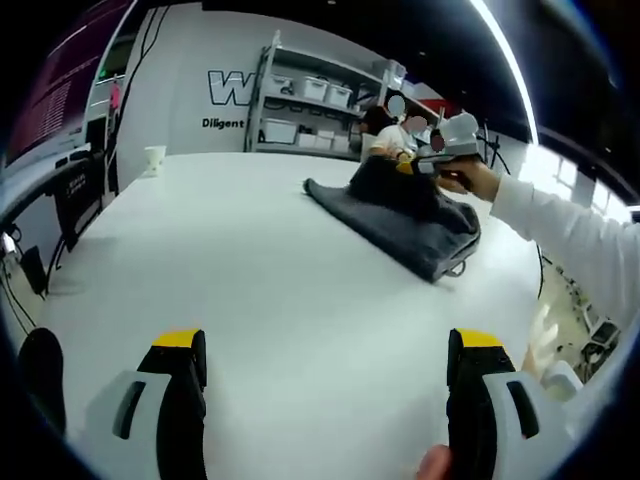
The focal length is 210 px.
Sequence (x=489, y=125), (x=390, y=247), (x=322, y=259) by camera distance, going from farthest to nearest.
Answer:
(x=489, y=125) → (x=390, y=247) → (x=322, y=259)

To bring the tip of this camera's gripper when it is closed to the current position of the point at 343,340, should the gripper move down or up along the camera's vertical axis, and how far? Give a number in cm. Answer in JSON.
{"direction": "down", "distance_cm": 2.7}

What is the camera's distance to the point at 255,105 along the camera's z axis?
82.79 inches

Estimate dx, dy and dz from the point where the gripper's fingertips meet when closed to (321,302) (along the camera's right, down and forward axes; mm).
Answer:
(0, 5, 60)

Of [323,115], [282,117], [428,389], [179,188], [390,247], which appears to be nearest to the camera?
[428,389]

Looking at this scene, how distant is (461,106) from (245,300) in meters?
6.112

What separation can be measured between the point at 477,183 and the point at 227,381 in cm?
43.5

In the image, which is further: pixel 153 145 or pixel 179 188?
pixel 153 145

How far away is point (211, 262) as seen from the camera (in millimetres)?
200

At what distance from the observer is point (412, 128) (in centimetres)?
157.8

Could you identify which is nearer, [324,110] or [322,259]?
[322,259]

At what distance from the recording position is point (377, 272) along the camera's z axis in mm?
243

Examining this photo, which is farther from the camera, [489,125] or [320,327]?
[489,125]

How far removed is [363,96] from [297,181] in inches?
123.46

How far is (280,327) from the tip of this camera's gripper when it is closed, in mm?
44

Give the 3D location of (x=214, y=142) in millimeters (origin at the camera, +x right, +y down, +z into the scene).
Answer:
(-1338, -1188, 2136)

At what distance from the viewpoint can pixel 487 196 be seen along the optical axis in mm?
297

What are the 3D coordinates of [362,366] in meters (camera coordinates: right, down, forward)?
(0.027, 0.091, 0.131)

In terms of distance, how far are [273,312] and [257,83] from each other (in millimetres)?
2791

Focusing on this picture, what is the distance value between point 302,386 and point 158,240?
0.777 feet

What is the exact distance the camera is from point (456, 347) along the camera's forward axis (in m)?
0.085

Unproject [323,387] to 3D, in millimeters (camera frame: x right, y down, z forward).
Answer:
(0, 95, 112)

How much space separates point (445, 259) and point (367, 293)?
0.473 ft

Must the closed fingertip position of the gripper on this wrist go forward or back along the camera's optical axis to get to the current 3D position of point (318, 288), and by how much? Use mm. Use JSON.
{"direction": "forward", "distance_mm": 77}

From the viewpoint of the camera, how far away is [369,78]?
2.089m

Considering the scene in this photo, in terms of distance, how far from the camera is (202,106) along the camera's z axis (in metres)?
1.815

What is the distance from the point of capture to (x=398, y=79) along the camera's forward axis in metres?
2.302
